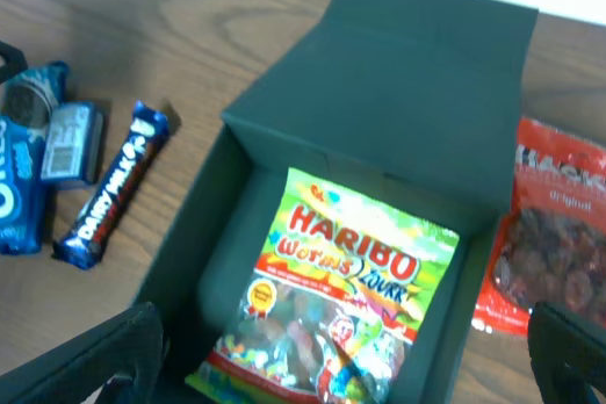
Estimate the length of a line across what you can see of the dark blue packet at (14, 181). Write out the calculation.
Physical span ≈ 16.6 cm
Edge pixels: (3, 252), (32, 69)
Span in pixels = √((32 − 3)² + (252 − 69)²) = 185 px
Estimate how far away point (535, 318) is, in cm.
9.1
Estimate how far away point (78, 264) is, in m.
0.307
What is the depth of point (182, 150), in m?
0.348
